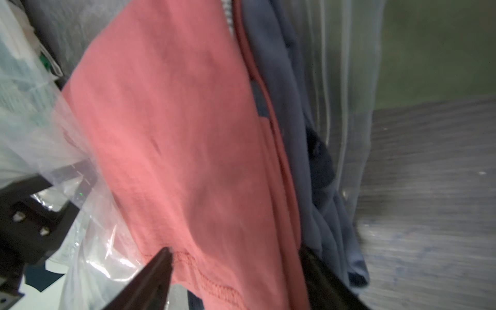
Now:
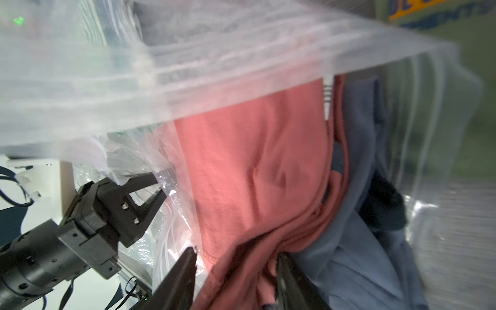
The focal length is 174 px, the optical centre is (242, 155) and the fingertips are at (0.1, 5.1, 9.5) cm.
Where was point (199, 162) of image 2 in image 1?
[101, 144]
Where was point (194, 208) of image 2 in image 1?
[114, 202]
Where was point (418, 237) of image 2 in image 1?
[353, 189]
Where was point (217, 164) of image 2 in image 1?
[120, 144]
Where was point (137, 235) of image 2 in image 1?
[50, 248]
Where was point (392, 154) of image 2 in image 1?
[315, 92]
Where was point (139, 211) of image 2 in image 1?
[51, 218]
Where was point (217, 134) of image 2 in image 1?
[106, 104]
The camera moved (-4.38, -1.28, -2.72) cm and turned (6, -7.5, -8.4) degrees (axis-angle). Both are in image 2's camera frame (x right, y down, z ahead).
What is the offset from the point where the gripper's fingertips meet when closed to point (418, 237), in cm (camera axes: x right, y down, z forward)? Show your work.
In image 1: (353, 189)
Lens distortion: small
With the camera's turn undone = (353, 189) rotated by (-6, 7.5, 8.4) degrees = (384, 233)
Disparity in x = 384 - 418 = -34 px
Pixels from centre = 384 - 242 = 142 px
Depth = (focal length * move right - pixels from centre * move ahead) / disparity = (174 * (-4.38) - 142 * (-2.72)) / (-34) = (-762.12 - (-386.24)) / (-34) = -375.88 / (-34) = 11.1 cm
Right of the camera: about 11.3 cm
Down from the camera: about 4.9 cm
Offset = (right, down, depth) - fingertips = (11.3, 4.9, 11.1) - (0.1, 5.1, 9.5) = (11.2, -0.2, 1.6) cm
Between the fingers? no
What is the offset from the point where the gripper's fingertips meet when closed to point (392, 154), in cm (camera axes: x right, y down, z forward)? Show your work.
In image 1: (315, 92)
Lens distortion: small
With the camera's turn undone = (315, 92) rotated by (-6, 7.5, 8.4) degrees = (348, 122)
Disparity in x = 348 - 392 = -44 px
Pixels from centre = 348 - 242 = 106 px
Depth = (focal length * move right - pixels from centre * move ahead) / disparity = (174 * (-4.38) - 106 * (-2.72)) / (-44) = (-762.12 - (-288.32)) / (-44) = -473.8 / (-44) = 10.8 cm
Right of the camera = (x - centre x) * depth / focal length = (392 - 242) * 10.8 / 174 = 9.3 cm
Down from the camera = (y - centre y) * depth / focal length = (154 - 155) * 10.8 / 174 = -0.1 cm
Offset = (right, down, depth) - fingertips = (9.3, -0.1, 10.8) - (0.1, 5.1, 9.5) = (9.2, -5.2, 1.3) cm
Between the fingers? no
